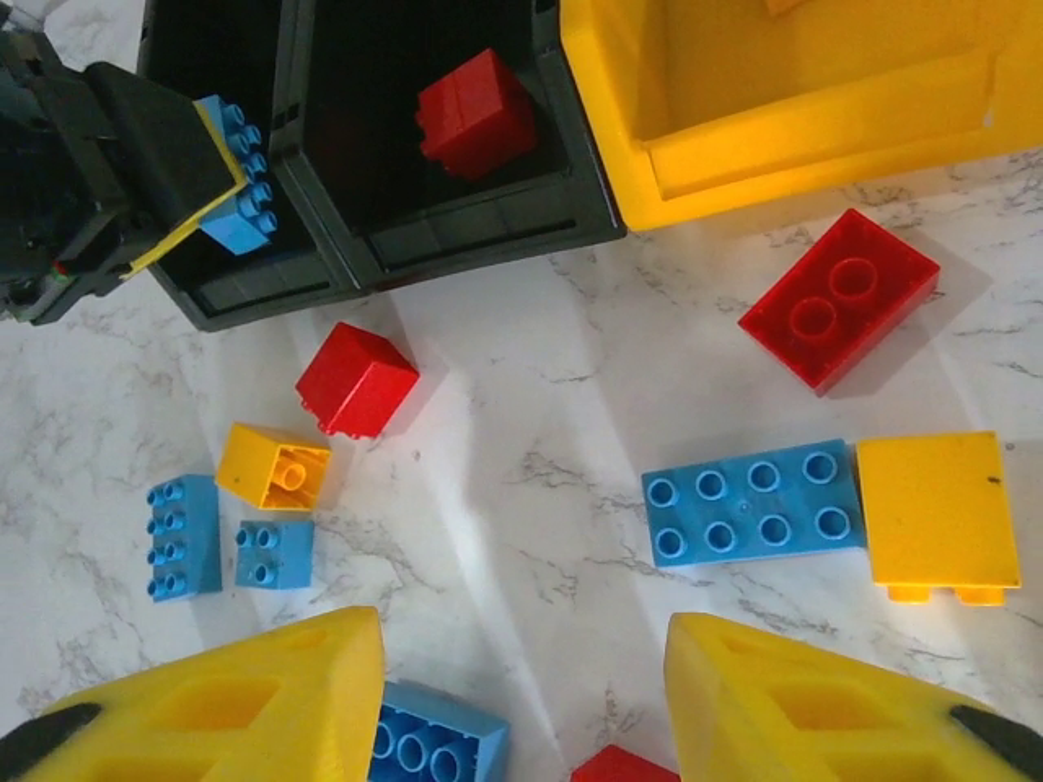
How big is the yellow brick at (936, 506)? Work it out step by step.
Actual size ≈ 3.8 cm
Opposite edges: (929, 436), (946, 588)
Apparent size = √((946 − 929)² + (588 − 436)²) = 153 px
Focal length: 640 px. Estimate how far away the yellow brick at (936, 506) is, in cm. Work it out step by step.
Distance = focal length × actual size / apparent size = 640 × 3.8 / 153 = 15.9 cm
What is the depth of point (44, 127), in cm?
19.3
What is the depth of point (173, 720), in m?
0.065
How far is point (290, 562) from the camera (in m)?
0.300
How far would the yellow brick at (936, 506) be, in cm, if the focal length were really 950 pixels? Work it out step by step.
Distance = focal length × actual size / apparent size = 950 × 3.8 / 153 = 23.6 cm
